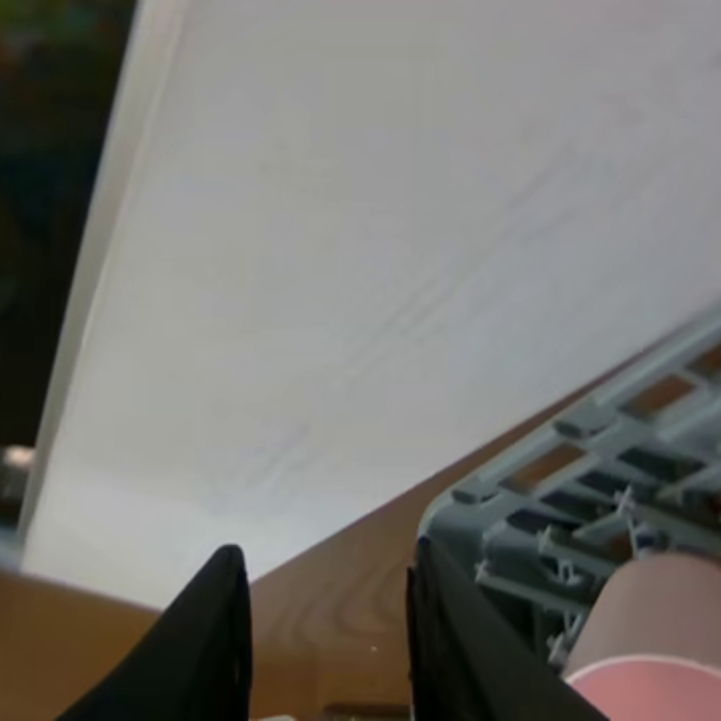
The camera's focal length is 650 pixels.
In the approach direction, what's the distance between the fingertips and the big grey lattice dishwasher rack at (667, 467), in inches?

About 9.0in

How far must I translate sideways so my jaws align with the big grey lattice dishwasher rack, in inches?

7.5in to the right

